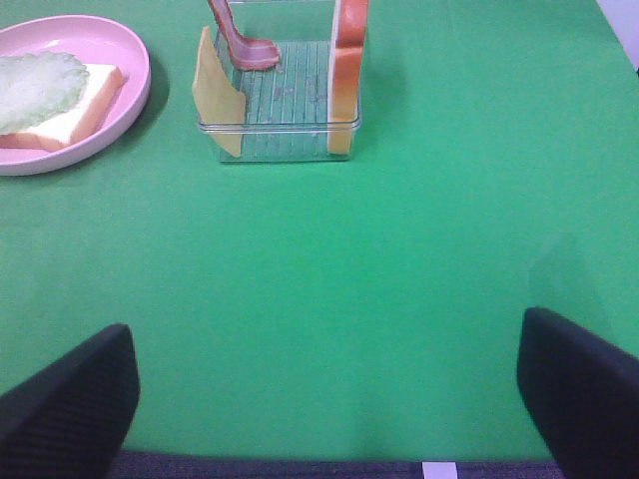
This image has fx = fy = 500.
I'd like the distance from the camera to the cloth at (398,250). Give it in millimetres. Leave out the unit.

373

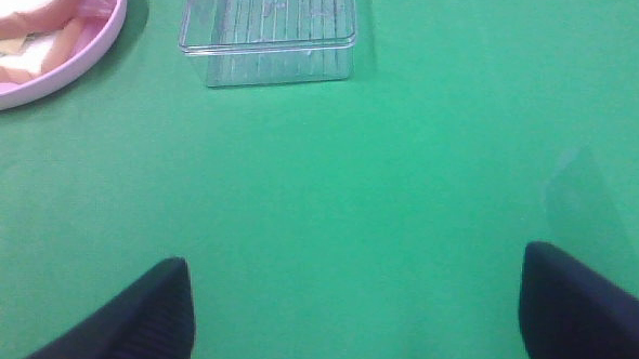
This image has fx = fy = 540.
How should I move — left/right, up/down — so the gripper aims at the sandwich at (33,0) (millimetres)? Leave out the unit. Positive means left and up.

(236, 28)

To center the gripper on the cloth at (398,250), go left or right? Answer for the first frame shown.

right

